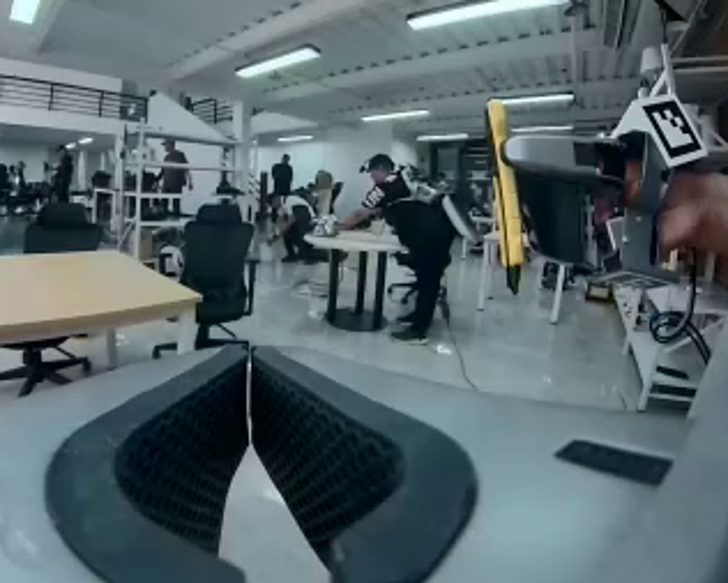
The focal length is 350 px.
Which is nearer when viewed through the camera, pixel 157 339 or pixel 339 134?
pixel 157 339

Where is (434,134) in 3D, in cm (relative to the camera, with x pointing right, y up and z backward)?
(132.3, 258.6, -578.6)

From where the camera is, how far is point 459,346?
9.968ft

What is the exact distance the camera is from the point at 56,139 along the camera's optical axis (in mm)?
4823

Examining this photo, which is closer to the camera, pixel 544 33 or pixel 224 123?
pixel 544 33

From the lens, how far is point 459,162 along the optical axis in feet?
19.720

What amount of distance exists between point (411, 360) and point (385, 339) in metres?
0.361

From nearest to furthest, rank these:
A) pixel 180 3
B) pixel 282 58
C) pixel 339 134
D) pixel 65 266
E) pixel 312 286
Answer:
pixel 65 266 < pixel 180 3 < pixel 282 58 < pixel 312 286 < pixel 339 134

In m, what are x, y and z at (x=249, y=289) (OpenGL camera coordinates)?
(-0.698, -0.006, -2.145)

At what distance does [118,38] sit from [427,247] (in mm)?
3916

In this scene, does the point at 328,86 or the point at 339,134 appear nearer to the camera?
the point at 328,86

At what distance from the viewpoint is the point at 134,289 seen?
117.8cm

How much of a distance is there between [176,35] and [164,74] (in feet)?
3.950

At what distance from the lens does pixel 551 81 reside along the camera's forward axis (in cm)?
481.5

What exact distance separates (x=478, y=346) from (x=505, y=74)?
3.961 metres

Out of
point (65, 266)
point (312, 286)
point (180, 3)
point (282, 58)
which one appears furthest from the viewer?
point (312, 286)

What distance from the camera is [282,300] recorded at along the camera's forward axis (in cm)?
367.2

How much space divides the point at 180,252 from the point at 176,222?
0.725 m

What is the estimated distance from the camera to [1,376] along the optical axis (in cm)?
123.7

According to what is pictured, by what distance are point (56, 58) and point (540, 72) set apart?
21.903 feet

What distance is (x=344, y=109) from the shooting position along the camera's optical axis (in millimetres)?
5231

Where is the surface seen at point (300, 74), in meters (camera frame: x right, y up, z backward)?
(-0.770, 3.102, -4.366)

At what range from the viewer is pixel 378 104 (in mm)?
5405
